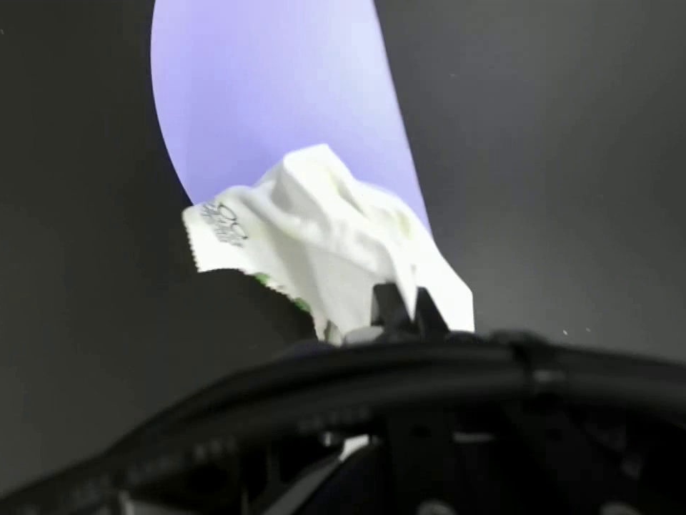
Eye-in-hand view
1. Please report the distance between the lens and the spot at pixel (414, 393). Roughly is fine.
10 cm
2. So how far away from us is the spot at pixel (210, 299) in this picture? Roughly is fine.
29 cm
3. How far from the camera would you say the spot at pixel (451, 340) is? Roughly is fine.
12 cm
